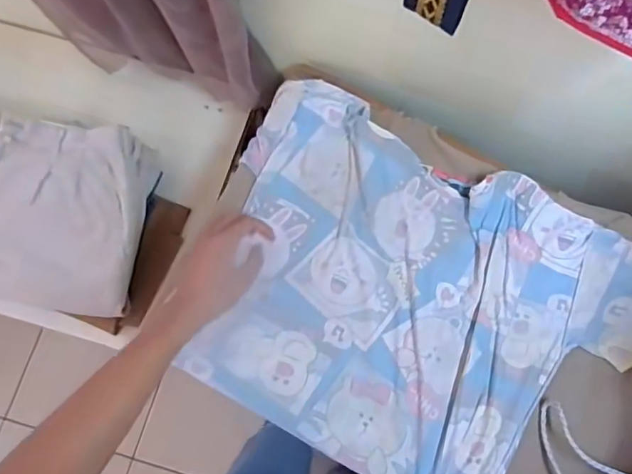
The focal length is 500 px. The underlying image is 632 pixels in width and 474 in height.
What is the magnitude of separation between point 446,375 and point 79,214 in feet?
1.97

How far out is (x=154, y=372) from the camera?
1.650 feet

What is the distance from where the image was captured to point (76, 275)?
0.79 meters

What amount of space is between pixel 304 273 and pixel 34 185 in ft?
1.46

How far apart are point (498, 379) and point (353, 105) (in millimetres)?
440

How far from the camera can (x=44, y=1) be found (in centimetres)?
80.5

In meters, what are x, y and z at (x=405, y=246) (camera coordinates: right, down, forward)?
(0.125, 0.014, 0.687)

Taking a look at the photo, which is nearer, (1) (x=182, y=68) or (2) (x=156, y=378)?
(2) (x=156, y=378)

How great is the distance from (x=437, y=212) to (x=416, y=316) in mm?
151

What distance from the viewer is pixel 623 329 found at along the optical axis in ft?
2.05

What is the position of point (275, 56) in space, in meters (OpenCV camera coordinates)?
(-0.059, -0.275, 0.809)

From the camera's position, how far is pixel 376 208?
702mm

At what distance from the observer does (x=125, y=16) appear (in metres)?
0.77

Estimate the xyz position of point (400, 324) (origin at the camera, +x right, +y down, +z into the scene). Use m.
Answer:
(0.115, 0.119, 0.662)

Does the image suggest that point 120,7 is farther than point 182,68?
No

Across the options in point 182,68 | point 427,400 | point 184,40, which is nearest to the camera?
point 427,400

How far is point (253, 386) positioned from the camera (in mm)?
657

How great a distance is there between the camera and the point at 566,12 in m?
0.38

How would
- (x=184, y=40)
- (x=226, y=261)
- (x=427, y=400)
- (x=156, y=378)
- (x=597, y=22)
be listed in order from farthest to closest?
(x=184, y=40)
(x=427, y=400)
(x=226, y=261)
(x=156, y=378)
(x=597, y=22)

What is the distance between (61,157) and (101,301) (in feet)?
0.76

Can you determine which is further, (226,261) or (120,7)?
(120,7)

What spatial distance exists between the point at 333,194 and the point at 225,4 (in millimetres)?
274

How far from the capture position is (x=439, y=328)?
0.65 metres
